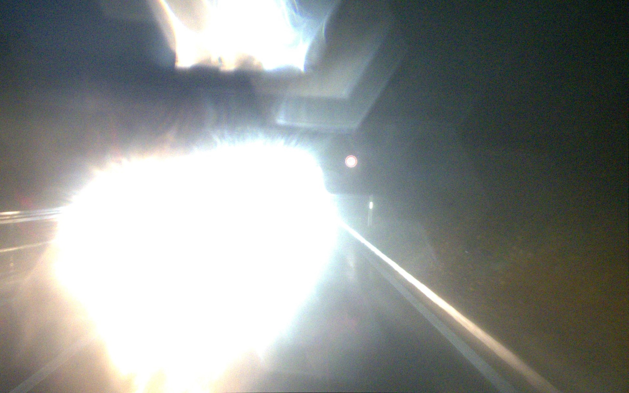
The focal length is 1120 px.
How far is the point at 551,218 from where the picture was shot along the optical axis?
15.3 meters

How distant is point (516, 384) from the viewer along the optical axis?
8.58 m

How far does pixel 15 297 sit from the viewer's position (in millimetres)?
14393

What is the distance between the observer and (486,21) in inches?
1216

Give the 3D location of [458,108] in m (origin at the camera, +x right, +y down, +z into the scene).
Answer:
(4.84, -2.77, 37.06)

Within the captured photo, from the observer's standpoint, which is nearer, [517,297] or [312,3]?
[517,297]

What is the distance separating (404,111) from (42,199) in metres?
29.7

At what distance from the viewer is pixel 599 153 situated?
18487mm

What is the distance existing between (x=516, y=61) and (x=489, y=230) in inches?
460

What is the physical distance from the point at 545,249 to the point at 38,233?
1666cm

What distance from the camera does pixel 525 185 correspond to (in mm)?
20493

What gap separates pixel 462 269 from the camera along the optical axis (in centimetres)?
1726

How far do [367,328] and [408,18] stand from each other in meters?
21.5

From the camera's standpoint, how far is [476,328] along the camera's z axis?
37.7ft

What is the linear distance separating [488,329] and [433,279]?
18.9ft

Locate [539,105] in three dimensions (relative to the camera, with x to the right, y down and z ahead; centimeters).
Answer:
(594, -226, 2935)

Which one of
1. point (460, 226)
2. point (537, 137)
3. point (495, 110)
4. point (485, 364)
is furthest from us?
point (495, 110)

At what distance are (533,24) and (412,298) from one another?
57.7 feet

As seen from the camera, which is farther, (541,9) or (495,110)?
(495,110)

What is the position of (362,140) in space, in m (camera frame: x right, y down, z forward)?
(2.57, -2.67, 57.85)

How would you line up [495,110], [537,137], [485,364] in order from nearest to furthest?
[485,364] → [537,137] → [495,110]

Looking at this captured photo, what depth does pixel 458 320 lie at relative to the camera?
479 inches

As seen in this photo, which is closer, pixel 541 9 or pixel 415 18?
pixel 541 9
